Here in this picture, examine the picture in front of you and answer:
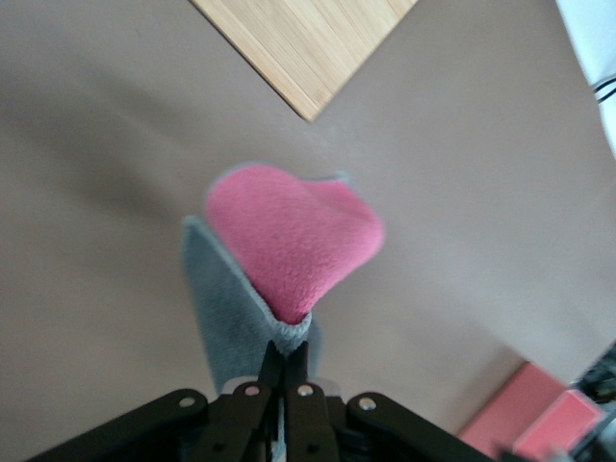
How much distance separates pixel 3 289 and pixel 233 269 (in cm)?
38.9

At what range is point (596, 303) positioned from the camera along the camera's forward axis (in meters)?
0.839

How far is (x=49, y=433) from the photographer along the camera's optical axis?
1.601 ft

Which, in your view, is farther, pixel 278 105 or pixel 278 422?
pixel 278 105

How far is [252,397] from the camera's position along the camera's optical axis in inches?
4.48

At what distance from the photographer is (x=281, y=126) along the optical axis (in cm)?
43.6

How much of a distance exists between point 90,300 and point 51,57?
261 millimetres

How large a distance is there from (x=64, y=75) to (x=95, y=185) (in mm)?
107

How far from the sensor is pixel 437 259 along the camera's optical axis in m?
0.607

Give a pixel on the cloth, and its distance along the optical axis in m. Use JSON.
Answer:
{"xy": [290, 242], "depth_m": 0.143}

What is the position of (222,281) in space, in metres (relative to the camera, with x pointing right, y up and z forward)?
(-0.037, -0.020, 0.158)

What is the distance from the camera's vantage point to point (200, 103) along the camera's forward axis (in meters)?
0.395

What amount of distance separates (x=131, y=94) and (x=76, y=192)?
0.117 meters

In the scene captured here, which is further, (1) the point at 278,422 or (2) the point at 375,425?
(1) the point at 278,422

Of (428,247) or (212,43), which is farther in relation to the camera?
(428,247)

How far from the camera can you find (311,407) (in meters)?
0.107

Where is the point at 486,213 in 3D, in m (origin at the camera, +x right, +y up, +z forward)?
(0.288, 0.036, 0.610)

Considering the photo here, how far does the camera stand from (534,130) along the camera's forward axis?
0.577 m
